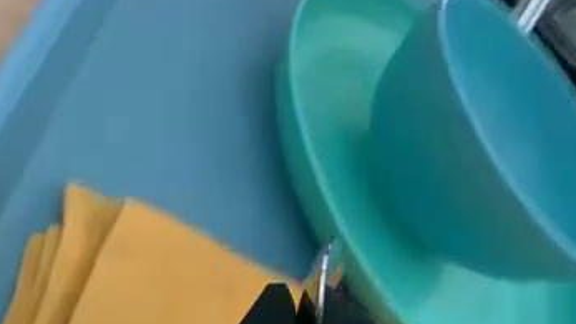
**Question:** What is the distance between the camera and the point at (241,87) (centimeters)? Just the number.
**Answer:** 26.7

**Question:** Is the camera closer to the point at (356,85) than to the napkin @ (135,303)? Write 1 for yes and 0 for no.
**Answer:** 0

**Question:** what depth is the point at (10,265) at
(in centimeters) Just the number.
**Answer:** 15.0

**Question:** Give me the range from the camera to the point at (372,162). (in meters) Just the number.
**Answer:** 0.273

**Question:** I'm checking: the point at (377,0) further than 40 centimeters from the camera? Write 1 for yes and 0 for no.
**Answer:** 0

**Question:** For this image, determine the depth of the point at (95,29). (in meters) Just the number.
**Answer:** 0.219

